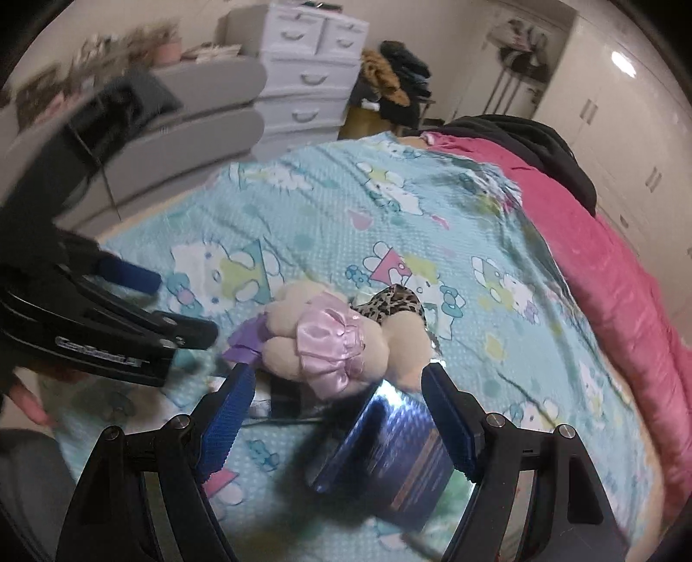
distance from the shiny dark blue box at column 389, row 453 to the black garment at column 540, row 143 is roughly 42.1 inches
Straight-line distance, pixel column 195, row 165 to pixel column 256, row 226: 28.5 inches.
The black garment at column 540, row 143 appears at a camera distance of 25.1 inches.
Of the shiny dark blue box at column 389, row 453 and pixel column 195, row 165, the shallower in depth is the shiny dark blue box at column 389, row 453.
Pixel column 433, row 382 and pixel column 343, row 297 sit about 5.7 inches from each other.
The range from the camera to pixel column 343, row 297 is 9.3 inches.
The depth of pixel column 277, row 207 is 11.2 inches.
